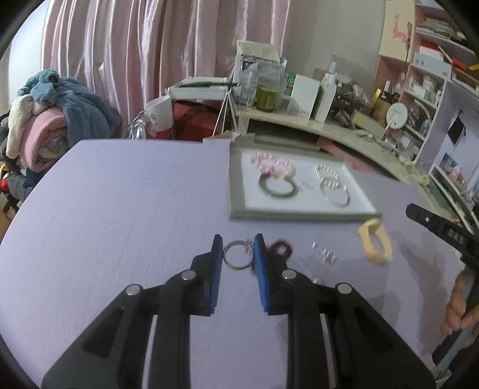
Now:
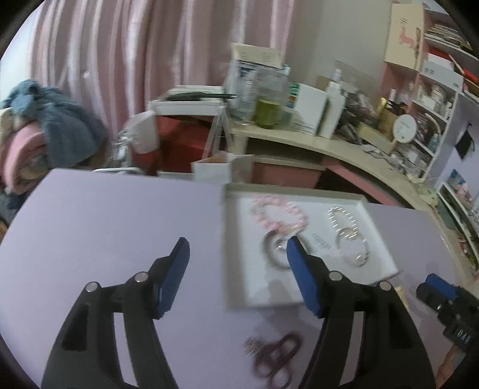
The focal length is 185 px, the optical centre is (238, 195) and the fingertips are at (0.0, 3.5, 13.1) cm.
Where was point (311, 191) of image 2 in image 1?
[300, 151]
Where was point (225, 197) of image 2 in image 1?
[229, 150]
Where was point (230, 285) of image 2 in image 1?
[233, 200]
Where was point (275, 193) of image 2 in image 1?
[269, 150]
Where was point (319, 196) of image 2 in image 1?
[306, 156]
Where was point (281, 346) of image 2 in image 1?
[275, 250]
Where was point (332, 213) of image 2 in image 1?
[317, 169]
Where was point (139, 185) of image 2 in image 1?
[156, 147]
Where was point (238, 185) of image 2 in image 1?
[239, 142]
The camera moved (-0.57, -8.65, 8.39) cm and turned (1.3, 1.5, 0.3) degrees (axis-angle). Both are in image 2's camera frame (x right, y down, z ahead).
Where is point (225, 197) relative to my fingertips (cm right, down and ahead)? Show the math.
Same point in image 1: (229, 150)
Lens distortion: small
Corrected for the turn = (229, 150) rotated by (-1.3, -1.5, -0.3) degrees = (224, 154)
Parallax in y = 154 - 197 = -43 px
Pixels from centre = 154 - 195 = -41 px
Depth = (focal length × move down - pixels from centre × move ahead) / parallax = (185 × (-8.65) - (-41) × 8.39) / (-43) = (-1600.25 - (-343.99)) / (-43) = -1256.26 / (-43) = 29.2 cm
Right of the camera = (x - centre x) × depth / focal length = (225 - 238) × 29.2 / 185 = -2.1 cm
Down from the camera = (y - centre y) × depth / focal length = (197 - 195) × 29.2 / 185 = 0.3 cm
Offset = (right, down, depth) - fingertips = (-2.1, 0.3, 29.2) - (0.0, 3.5, 13.1) = (-2.1, -3.2, 16.1) cm
Between the fingers? no
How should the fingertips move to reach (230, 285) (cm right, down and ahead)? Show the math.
Same point in image 1: (233, 200)
Lens distortion: too large to triangulate
Depth ≈ 19.5 cm
Right of the camera ≈ -0.9 cm
Down from the camera ≈ 10.3 cm
Offset = (right, down, depth) - fingertips = (-0.9, 10.3, 19.5) - (0.0, 3.5, 13.1) = (-0.9, 6.8, 6.4) cm
Between the fingers? no
